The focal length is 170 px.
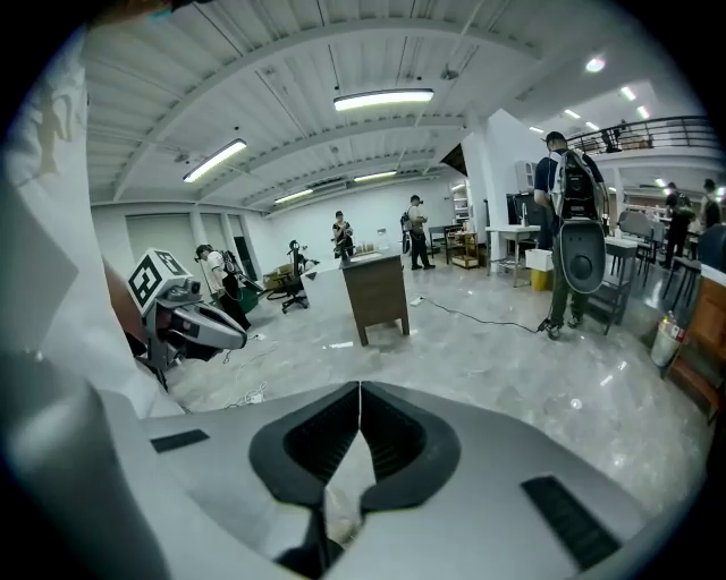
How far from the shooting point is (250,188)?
3.521m

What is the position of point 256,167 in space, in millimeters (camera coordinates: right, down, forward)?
(-1914, -2403, 2402)

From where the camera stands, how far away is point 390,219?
4.868 meters

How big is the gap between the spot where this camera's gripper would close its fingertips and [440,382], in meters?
1.134

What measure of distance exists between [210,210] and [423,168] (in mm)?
6001

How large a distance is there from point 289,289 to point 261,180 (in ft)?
9.895

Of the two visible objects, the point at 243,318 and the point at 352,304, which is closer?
the point at 352,304

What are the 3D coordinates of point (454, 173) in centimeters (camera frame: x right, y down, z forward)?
(291.4, -390.9, 431.5)

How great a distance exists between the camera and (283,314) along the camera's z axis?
9.255 feet

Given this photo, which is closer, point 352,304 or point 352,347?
point 352,304

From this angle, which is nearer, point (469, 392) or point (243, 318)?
point (469, 392)

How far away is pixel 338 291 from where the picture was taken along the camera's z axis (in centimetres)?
261.4

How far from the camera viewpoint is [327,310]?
2.526 meters

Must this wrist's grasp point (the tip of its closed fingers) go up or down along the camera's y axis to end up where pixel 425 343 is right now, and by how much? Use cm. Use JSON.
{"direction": "down", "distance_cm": 33.6}

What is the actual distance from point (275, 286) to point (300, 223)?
2120 mm

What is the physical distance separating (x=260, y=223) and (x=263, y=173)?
244.6 cm

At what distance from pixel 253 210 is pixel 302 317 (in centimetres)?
476.6

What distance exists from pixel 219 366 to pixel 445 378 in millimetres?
2329

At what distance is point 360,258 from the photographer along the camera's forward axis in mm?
1506

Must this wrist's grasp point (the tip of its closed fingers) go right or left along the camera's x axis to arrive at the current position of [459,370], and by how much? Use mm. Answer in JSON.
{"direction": "right", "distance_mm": 673}

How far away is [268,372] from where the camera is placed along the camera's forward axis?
56.36 inches

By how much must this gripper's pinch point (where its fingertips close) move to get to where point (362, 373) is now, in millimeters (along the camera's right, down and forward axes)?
(14, 514, 1124)

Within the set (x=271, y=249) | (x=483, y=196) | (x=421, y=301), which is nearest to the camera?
(x=421, y=301)

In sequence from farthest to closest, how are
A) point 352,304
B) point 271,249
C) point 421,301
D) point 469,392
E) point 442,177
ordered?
point 271,249
point 442,177
point 421,301
point 352,304
point 469,392

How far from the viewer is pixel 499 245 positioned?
2.301 m

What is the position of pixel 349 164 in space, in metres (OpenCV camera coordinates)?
(-0.295, -3.410, 3.736)

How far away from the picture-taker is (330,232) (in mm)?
5046
